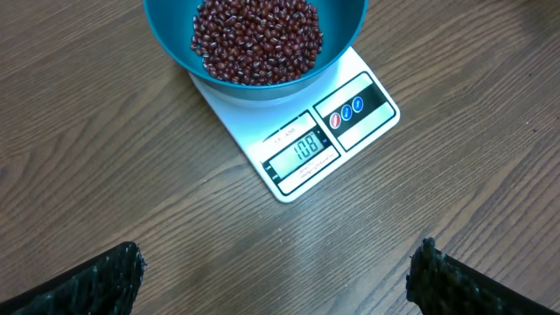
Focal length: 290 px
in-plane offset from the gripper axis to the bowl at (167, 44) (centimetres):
left 8, then up 6
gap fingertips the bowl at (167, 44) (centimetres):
18
